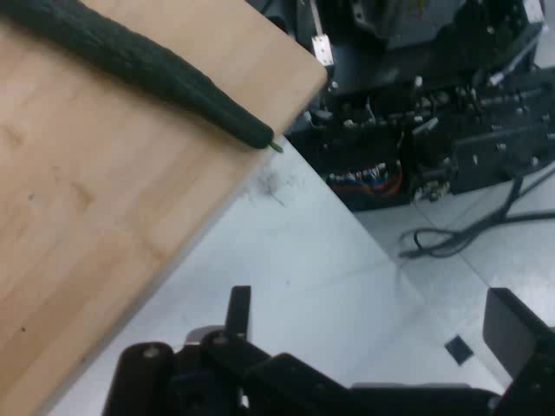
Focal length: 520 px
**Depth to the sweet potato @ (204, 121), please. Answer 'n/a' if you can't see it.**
n/a

**Less than 6 in from the camera: is that where the point at (162, 295) is? (yes/no)**
No

**Straight-line distance, the point at (38, 118) to the cucumber @ (147, 61)? Answer 'n/a' if you can't see it.**
About 4.1 in

